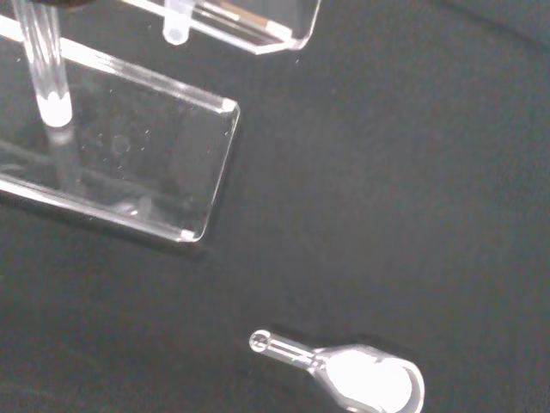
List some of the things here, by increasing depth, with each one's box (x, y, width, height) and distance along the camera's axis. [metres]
clear plastic tray: [121, 0, 200, 54], 0.148 m
clear glass tube: [12, 0, 60, 127], 0.226 m
clear plastic tray: [0, 15, 240, 227], 0.320 m

